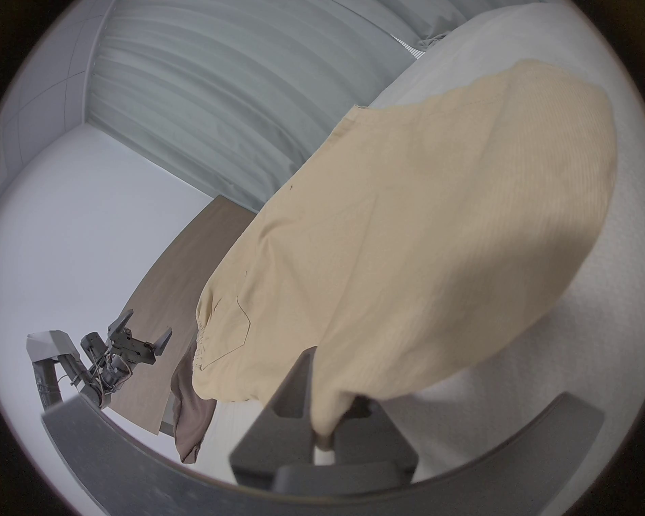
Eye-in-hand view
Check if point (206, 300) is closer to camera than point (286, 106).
Yep

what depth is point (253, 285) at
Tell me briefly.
Close to 8.1 in.

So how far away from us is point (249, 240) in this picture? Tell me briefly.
10.5 in, roughly.

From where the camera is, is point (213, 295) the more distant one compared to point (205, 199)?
Nope

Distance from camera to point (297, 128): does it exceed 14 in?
Yep

